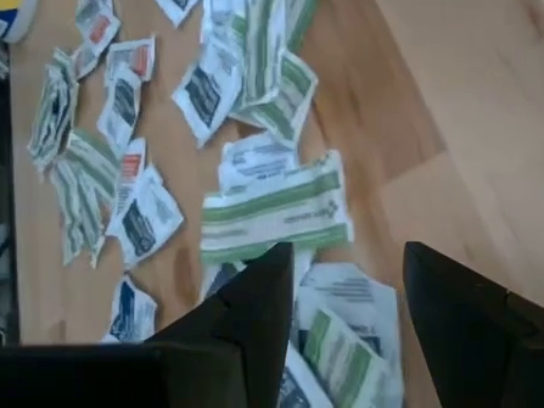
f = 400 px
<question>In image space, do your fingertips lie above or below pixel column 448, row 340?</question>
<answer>Above</answer>
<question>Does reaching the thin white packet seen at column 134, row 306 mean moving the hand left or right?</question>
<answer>Left</answer>
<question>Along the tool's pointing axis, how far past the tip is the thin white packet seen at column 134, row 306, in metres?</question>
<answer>0.10 meters</answer>
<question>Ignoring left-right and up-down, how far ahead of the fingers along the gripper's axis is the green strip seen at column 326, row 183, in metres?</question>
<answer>0.05 meters</answer>
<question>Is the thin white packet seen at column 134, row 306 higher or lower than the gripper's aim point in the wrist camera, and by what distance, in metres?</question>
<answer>Down 0.09 meters</answer>
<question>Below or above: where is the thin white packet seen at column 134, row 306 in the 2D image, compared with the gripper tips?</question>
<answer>Below</answer>
